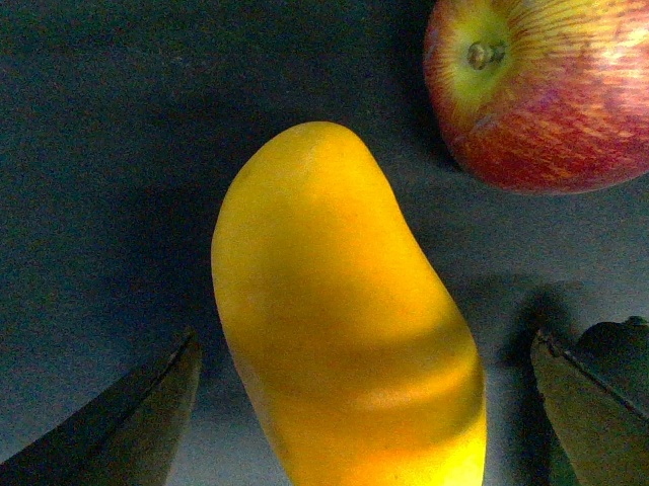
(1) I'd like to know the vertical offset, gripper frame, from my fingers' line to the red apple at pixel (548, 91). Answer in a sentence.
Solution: In tool coordinates, the vertical delta from the gripper's pointing axis to the red apple at pixel (548, 91) is 5.6 cm up.
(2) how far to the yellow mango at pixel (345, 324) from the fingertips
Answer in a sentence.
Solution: The Euclidean distance from the gripper fingertips to the yellow mango at pixel (345, 324) is 1.7 cm.
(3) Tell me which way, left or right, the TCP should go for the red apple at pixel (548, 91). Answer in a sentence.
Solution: Compared with the jaws, the red apple at pixel (548, 91) is off to the right.
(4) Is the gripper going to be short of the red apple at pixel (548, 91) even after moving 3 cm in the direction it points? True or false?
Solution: False.
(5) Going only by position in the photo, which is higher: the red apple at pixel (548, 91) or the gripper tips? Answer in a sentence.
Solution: In the photo, the red apple at pixel (548, 91) appears higher than the gripper tips.
